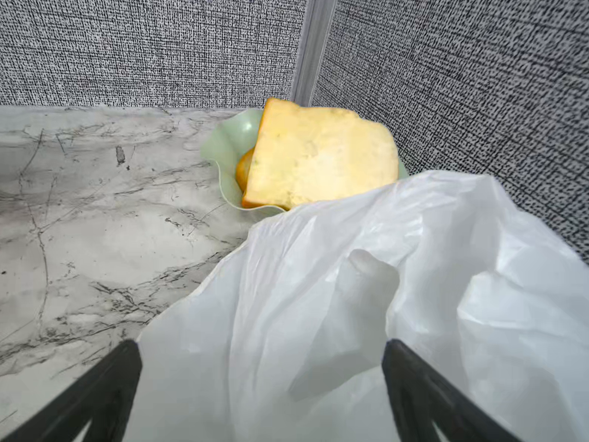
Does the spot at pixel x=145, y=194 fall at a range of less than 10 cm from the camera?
No.
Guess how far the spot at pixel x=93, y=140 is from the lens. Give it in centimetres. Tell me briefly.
The depth of the spot at pixel x=93, y=140 is 32.0 cm.
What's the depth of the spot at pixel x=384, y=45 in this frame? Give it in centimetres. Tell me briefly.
From where the picture was taken, the spot at pixel x=384, y=45 is about 39.1 cm away.
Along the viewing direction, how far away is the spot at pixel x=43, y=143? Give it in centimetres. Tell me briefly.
From the lens, the spot at pixel x=43, y=143 is about 29.2 cm away.
